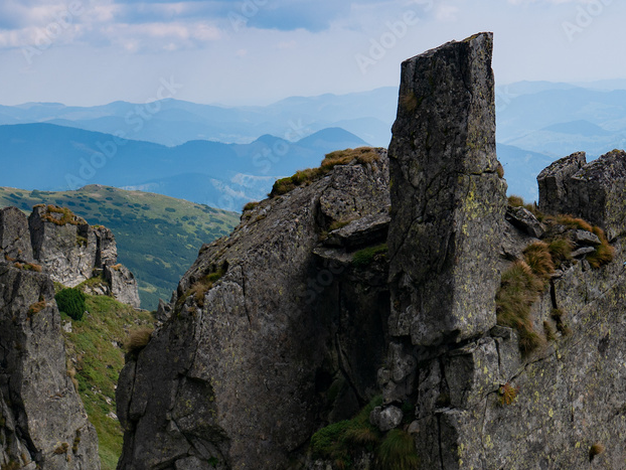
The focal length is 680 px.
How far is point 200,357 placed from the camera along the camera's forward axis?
22.8 m

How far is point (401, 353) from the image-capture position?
20048 millimetres

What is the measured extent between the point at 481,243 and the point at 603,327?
7.60 meters

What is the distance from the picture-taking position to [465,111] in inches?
758

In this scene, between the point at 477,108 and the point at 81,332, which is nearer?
the point at 477,108

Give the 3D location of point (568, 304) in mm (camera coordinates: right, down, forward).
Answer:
(8463, 2299, 22310)

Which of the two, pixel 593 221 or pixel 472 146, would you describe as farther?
pixel 593 221

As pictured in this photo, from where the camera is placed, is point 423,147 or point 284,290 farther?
point 284,290

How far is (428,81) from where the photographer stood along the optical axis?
65.6 feet

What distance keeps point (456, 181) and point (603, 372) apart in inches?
397

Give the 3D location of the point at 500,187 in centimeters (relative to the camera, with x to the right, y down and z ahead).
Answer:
(567, -143, 2031)

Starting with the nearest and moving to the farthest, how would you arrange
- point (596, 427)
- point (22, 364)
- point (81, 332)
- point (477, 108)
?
1. point (477, 108)
2. point (596, 427)
3. point (22, 364)
4. point (81, 332)

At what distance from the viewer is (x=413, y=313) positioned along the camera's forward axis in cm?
1986

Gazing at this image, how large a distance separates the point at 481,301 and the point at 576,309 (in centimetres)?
497

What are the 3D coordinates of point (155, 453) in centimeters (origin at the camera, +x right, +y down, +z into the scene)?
(-528, 734, 2346)

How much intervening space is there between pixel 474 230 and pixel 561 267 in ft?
15.8

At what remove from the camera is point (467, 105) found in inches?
755

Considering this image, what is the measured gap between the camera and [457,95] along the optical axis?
1941cm

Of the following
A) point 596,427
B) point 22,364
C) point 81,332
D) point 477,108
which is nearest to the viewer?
point 477,108

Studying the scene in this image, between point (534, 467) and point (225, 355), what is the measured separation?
34.3ft

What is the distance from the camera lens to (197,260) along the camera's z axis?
2906 centimetres

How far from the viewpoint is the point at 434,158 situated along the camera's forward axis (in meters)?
19.9

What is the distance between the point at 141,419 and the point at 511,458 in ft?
40.9
